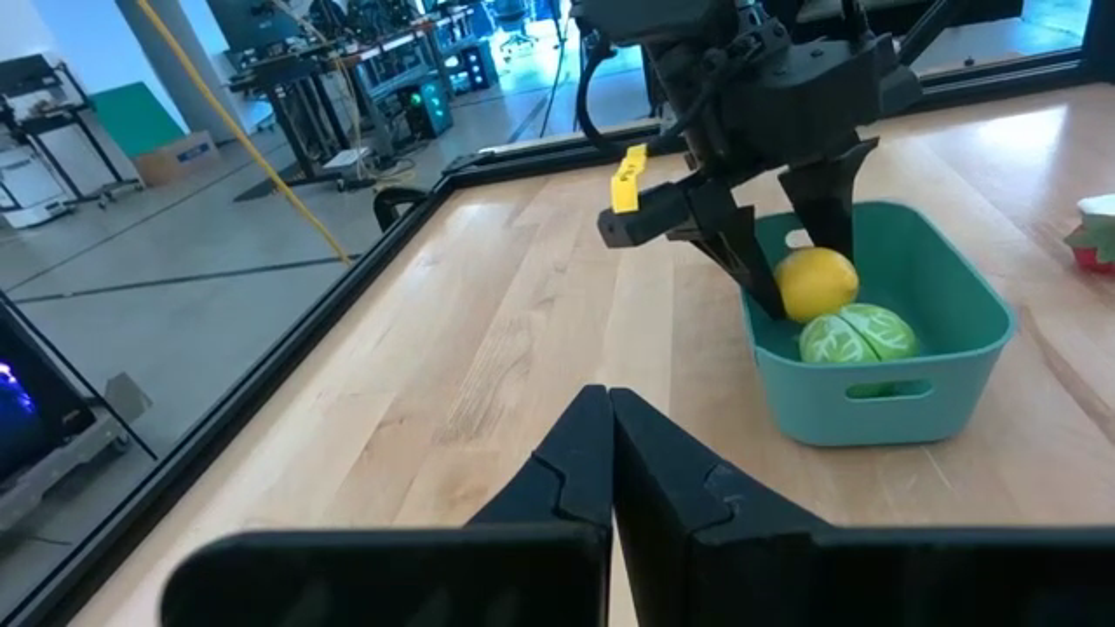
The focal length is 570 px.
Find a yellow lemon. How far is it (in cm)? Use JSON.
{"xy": [817, 281], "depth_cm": 29.9}
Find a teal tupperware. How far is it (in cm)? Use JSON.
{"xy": [889, 401], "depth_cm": 24.2}
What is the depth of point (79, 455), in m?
1.762
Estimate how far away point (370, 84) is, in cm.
388.6
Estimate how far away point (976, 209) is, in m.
0.416
